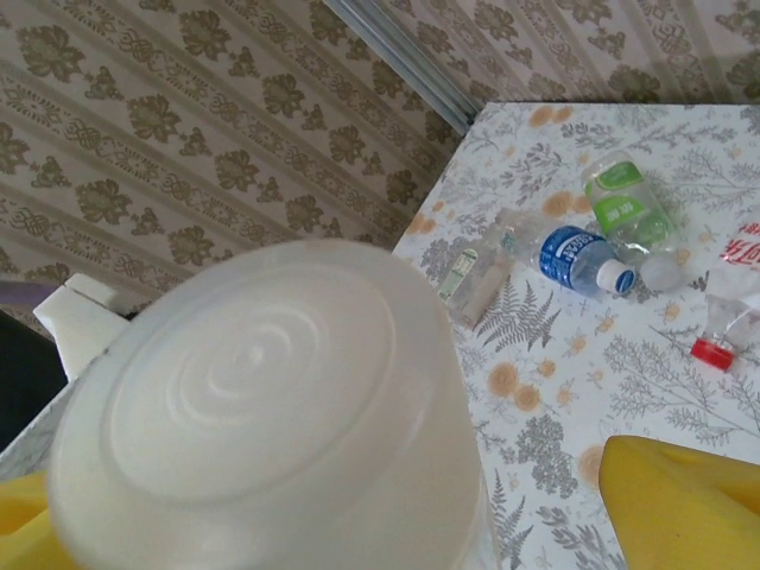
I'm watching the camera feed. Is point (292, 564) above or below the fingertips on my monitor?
Point (292, 564) appears below the fingertips in the camera image.

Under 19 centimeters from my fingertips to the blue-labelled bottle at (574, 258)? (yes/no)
no

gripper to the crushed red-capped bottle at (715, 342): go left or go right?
Right, as far as I can tell.

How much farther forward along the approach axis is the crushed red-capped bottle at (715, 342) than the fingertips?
Estimated 25.5 centimeters.

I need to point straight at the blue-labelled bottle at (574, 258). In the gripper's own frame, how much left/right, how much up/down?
Go 19.7 centimeters right and 10.4 centimeters down.

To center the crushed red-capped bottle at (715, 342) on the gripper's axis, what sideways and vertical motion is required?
It's 27.8 centimeters right and 13.4 centimeters down.

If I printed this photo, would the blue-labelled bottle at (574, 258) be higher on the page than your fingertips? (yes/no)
Yes.

